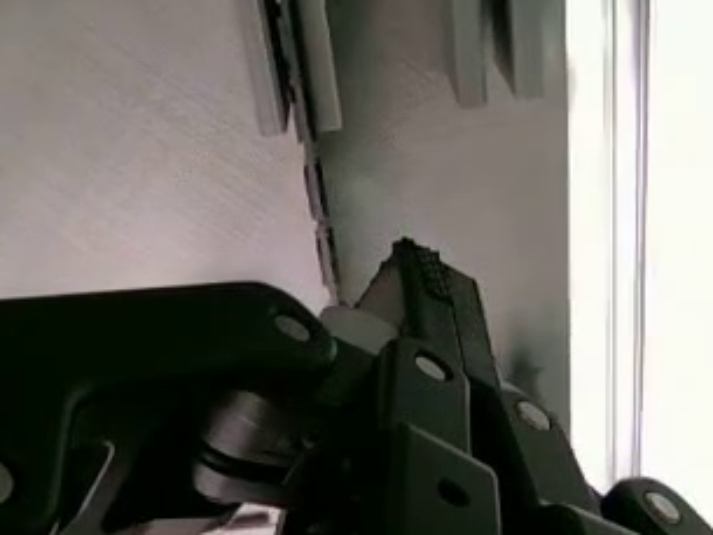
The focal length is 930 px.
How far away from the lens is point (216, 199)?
0.200 meters

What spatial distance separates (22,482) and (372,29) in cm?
12.9

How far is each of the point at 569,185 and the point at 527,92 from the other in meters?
0.044

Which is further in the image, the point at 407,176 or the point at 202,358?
the point at 407,176

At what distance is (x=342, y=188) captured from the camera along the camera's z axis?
0.655 feet

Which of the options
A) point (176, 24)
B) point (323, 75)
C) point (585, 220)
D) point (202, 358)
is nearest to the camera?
point (202, 358)

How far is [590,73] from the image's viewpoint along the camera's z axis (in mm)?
194

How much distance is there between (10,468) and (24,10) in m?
0.128

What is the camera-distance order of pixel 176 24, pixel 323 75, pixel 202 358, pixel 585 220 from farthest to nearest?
1. pixel 585 220
2. pixel 176 24
3. pixel 323 75
4. pixel 202 358

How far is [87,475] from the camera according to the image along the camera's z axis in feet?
0.318

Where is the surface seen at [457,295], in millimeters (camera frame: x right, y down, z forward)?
(17, 5, 156)

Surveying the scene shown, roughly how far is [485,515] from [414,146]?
11.4cm

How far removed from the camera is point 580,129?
0.199 meters

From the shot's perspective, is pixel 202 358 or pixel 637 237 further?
pixel 637 237

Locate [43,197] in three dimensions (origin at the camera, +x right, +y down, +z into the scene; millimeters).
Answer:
(-66, -15, 198)

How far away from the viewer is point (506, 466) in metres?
0.116

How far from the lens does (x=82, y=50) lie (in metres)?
0.185

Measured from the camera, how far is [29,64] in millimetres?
186

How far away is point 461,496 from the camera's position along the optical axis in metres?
0.095

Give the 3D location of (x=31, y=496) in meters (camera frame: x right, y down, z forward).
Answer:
(-0.027, 0.019, 0.075)

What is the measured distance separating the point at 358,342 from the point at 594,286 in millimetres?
101

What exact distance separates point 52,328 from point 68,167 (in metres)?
0.107

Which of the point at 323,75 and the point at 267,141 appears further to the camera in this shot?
the point at 267,141
